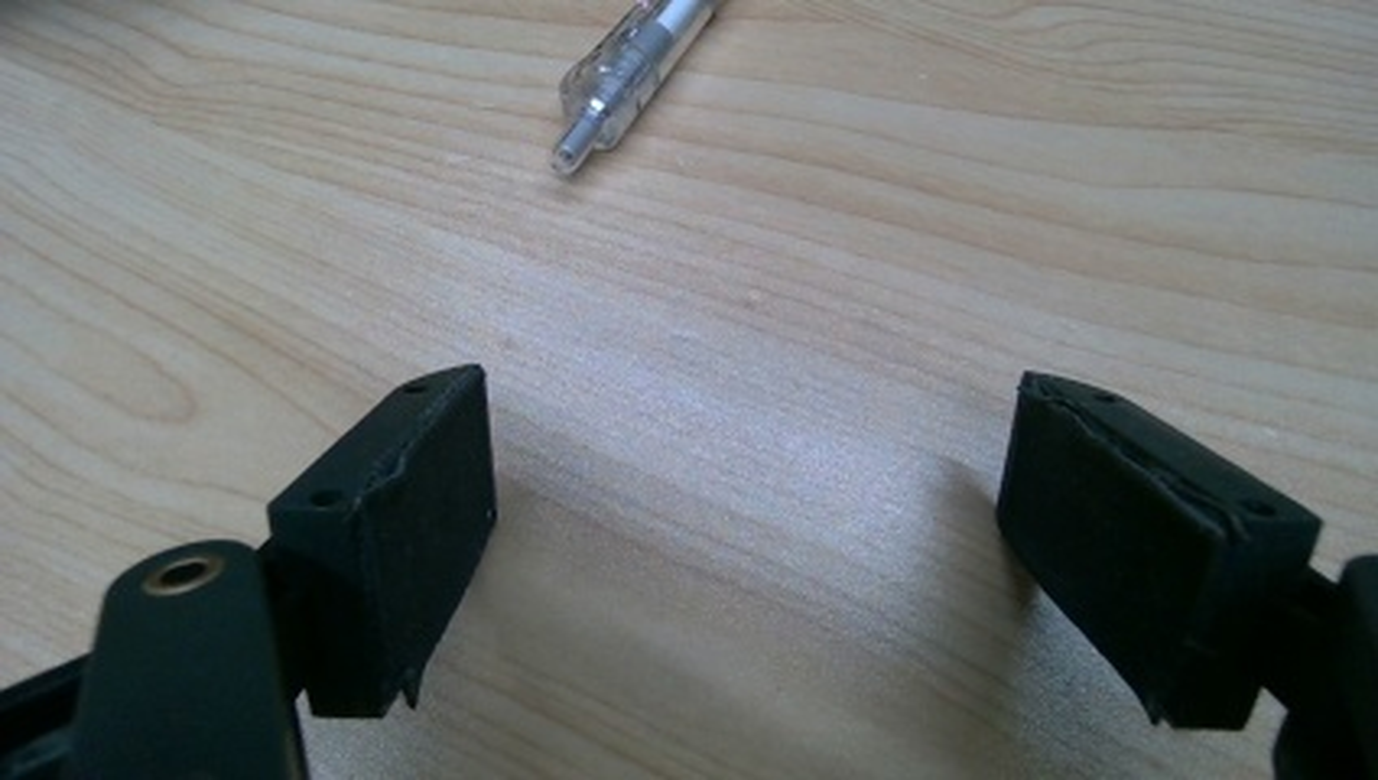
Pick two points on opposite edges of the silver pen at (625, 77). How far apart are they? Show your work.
Actual size ≈ 1.4 cm
Edge pixels: (591, 51), (651, 96)
Size in pixels = √((651 − 591)² + (96 − 51)²) = 75 px
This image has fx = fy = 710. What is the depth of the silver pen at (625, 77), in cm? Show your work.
Depth = focal length × actual size / size in pixels = 710 × 1.4 / 75 = 13.3 cm
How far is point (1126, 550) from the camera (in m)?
0.069
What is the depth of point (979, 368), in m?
0.114
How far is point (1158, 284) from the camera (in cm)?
12.2
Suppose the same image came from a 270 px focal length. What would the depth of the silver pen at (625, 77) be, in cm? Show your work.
Depth = focal length × actual size / size in pixels = 270 × 1.4 / 75 = 5.0 cm
